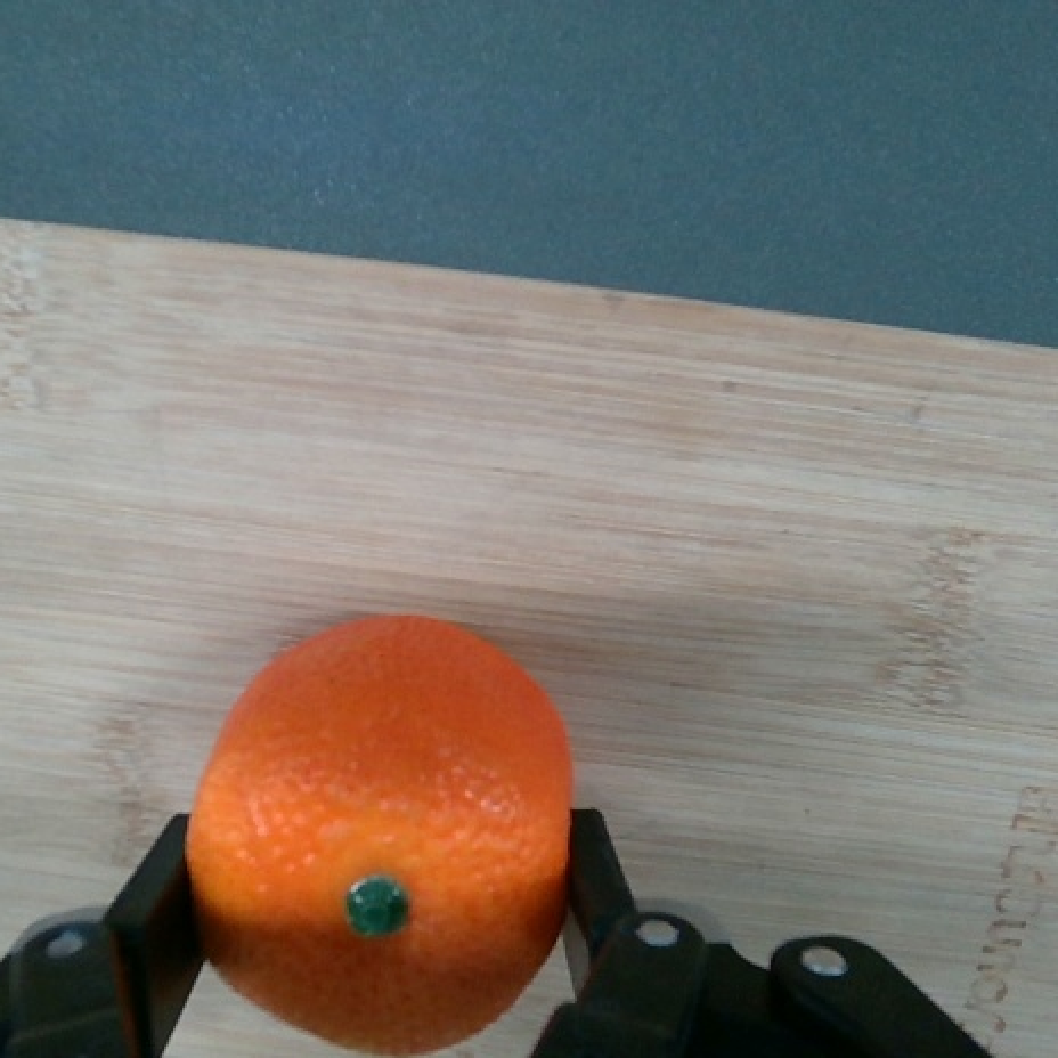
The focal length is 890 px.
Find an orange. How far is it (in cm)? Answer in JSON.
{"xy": [379, 844], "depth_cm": 12.3}
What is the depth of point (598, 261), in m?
0.17
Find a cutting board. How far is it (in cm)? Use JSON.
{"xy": [826, 580], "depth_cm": 17.1}
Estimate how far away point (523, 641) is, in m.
0.17
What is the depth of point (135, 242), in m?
0.16
